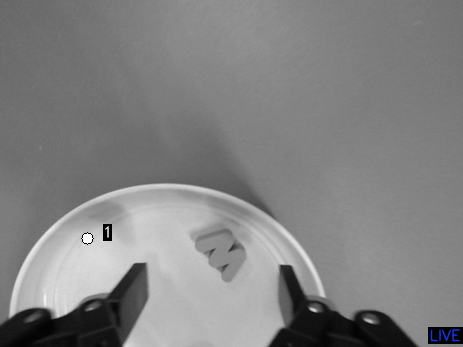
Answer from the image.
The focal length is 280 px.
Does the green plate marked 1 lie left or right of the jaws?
left
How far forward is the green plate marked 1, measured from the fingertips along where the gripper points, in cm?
1.4 cm
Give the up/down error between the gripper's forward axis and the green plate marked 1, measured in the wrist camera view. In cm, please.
up: 1.8 cm
